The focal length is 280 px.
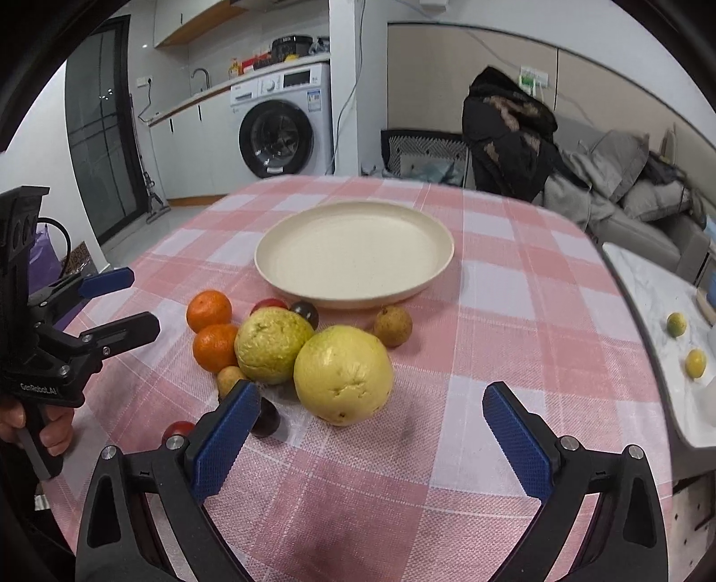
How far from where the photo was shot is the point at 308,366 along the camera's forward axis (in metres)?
0.128

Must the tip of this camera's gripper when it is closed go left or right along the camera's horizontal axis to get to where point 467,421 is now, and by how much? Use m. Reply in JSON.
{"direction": "right", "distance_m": 0.058}

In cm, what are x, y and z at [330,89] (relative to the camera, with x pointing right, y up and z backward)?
(-19.8, 104.9, -98.6)

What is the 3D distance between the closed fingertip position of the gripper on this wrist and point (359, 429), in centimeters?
4.1

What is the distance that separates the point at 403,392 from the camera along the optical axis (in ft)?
0.554

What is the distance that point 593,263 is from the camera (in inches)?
11.33

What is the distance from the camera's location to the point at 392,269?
262 millimetres

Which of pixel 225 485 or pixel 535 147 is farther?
pixel 535 147

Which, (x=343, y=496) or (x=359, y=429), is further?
(x=359, y=429)

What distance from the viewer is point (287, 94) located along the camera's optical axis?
3.251ft

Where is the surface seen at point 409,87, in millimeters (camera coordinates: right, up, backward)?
(235, 1373, -1266)

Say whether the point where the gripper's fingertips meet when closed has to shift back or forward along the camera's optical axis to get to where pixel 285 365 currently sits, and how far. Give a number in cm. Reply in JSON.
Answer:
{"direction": "forward", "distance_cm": 1.9}

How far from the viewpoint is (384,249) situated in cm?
28.8

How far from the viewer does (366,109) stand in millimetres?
1125

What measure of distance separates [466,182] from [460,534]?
105.7cm

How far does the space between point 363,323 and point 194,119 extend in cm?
210.7

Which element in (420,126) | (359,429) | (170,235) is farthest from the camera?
(420,126)

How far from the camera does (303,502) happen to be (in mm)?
117

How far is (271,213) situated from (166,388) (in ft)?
1.010

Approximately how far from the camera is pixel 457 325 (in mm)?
211

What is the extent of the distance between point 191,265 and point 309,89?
1.194 metres

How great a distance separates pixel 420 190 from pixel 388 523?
0.472 meters

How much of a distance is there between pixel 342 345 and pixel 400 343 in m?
0.069

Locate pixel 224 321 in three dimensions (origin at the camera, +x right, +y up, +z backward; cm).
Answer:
(-11.7, -0.9, -19.8)

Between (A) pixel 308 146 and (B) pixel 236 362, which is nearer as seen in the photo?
(B) pixel 236 362

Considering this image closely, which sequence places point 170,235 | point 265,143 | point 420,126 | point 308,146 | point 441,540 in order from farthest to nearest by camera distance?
1. point 420,126
2. point 265,143
3. point 308,146
4. point 170,235
5. point 441,540

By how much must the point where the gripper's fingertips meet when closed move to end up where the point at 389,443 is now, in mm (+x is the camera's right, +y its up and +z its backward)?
(9, -40, -14)
